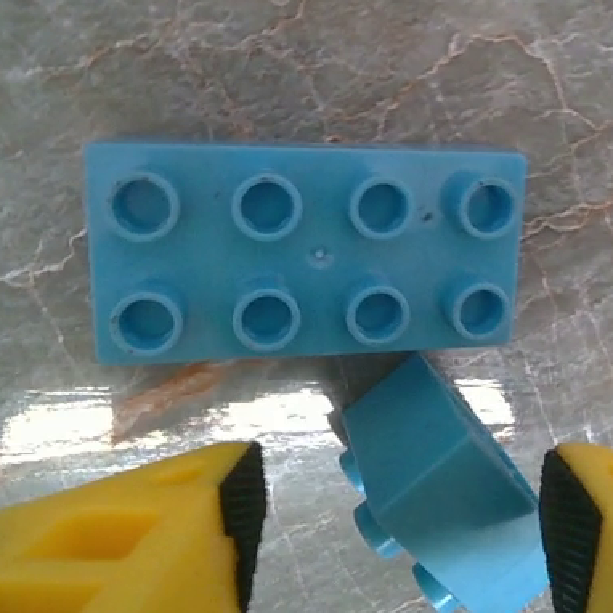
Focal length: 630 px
Query: Estimate from the photo: is the larger blue brick at (233, 252) within 8 centimetres of the gripper's fingertips in a straight line?
Result: yes
Query: Which horizontal direction does the larger blue brick at (233, 252) take toward the small blue brick at (451, 503) in this image, right or left?
Result: right
Query: As the frame is displayed, does the small blue brick at (451, 503) sit down or up from the larger blue brick at (233, 252)?
Result: down
